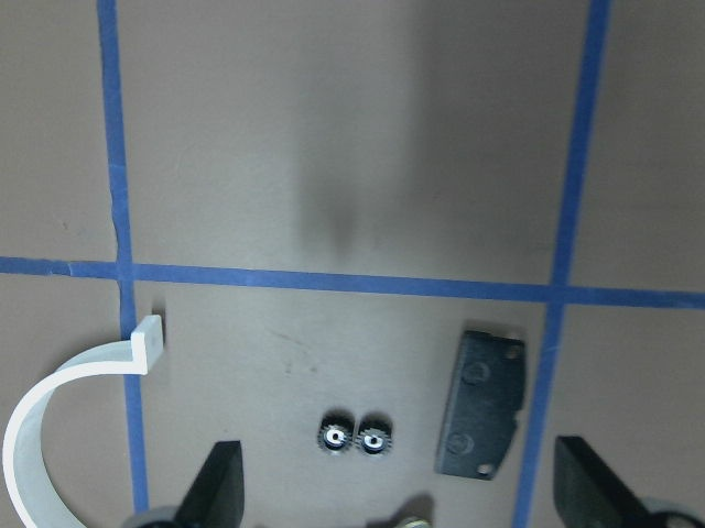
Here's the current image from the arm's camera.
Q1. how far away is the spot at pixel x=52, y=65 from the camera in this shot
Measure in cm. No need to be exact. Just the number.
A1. 26

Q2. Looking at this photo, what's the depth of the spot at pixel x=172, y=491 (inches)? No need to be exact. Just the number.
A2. 13

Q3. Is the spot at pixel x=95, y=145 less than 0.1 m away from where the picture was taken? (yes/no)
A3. No

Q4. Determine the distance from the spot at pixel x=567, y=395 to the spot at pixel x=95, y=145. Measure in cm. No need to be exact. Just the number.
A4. 30

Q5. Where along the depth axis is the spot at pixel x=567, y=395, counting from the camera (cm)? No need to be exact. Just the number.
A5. 29

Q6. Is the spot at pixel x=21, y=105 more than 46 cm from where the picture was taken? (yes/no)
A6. No

